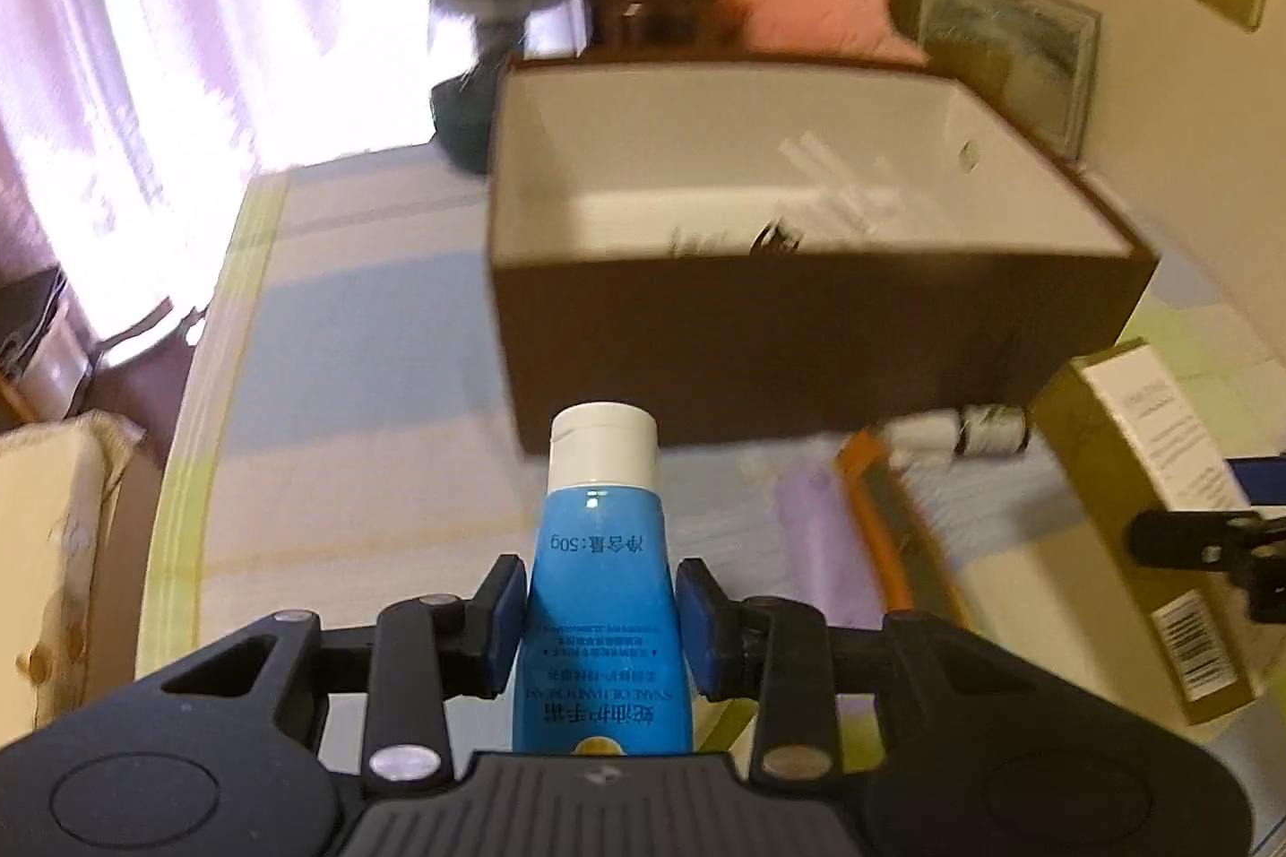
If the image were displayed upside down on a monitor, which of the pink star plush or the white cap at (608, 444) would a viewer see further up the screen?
the white cap
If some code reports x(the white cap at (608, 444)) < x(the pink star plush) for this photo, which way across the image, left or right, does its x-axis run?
right
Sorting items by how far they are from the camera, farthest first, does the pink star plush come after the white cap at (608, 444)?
no
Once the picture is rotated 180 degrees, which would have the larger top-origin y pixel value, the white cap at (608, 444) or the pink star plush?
the pink star plush
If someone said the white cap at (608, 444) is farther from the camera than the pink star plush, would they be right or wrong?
wrong
